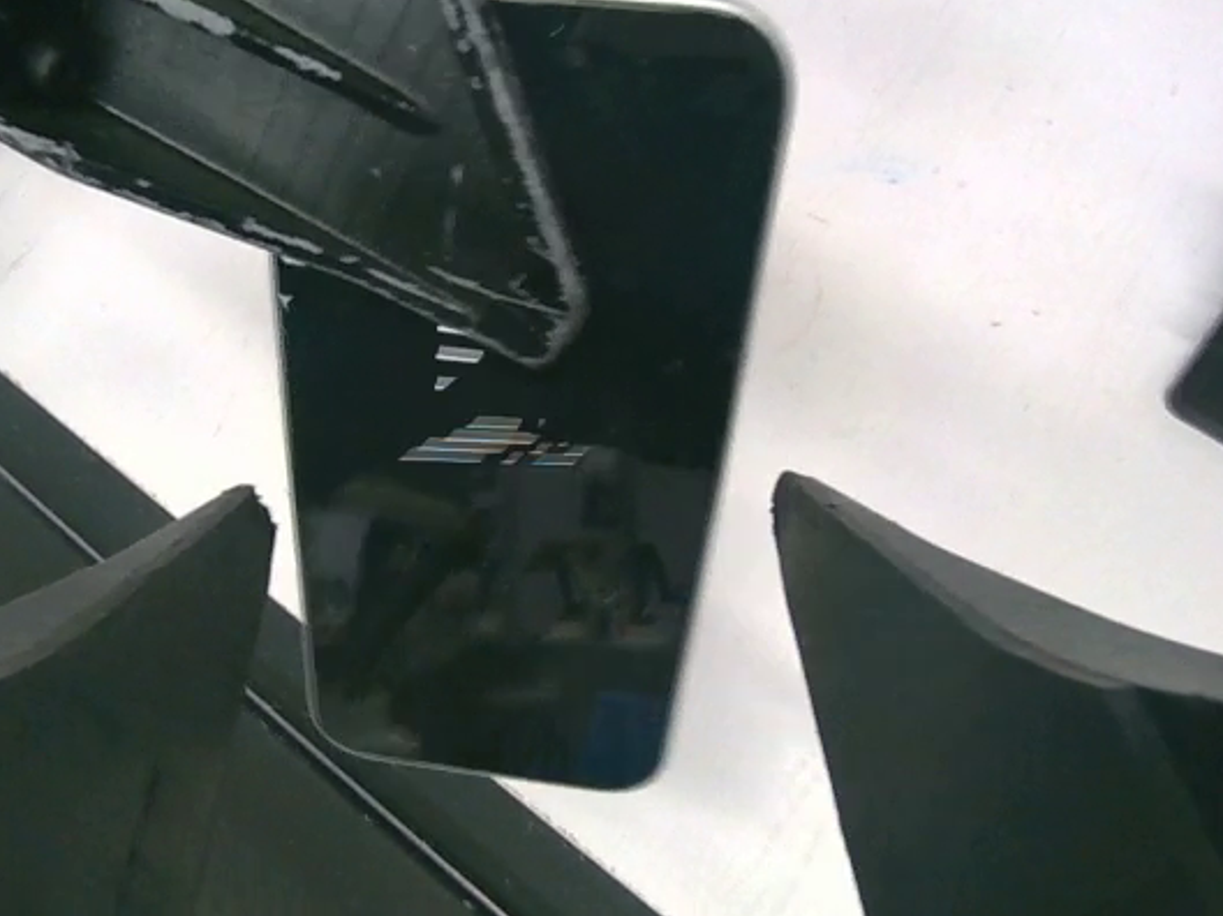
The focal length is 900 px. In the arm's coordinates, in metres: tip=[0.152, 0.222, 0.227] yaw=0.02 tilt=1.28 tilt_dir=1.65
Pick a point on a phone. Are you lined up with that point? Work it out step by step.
Phone: at (505, 519)
Spot straight below the gripper: (521, 500)
Gap right in the picture ≈ -0.004 m
Gap up in the picture ≈ -0.002 m
Picture right, in the arm's axes = (cos(yaw), sin(yaw)) = (cos(0.02), sin(0.02)) = (1.000, 0.020)
Picture up, in the arm's axes = (-sin(yaw), cos(yaw)) = (-0.020, 1.000)
Move = gap right · picture right + gap up · picture up = -0.004 · (1.000, 0.020) + (-0.002) · (-0.020, 1.000) = (-0.004, -0.002) m
Goal = tip + move = (0.152, 0.222) + (-0.004, -0.002) = (0.148, 0.220) m
Distance to move = √((-0.004)² + (-0.002)²) = 0.004 m
Lined up (within 0.02 m)? 0.004 < 0.02, so yes
